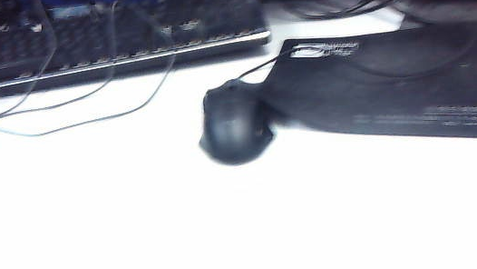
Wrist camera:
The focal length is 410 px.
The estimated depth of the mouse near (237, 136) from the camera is 13 inches.
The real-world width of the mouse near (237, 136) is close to 2 inches.
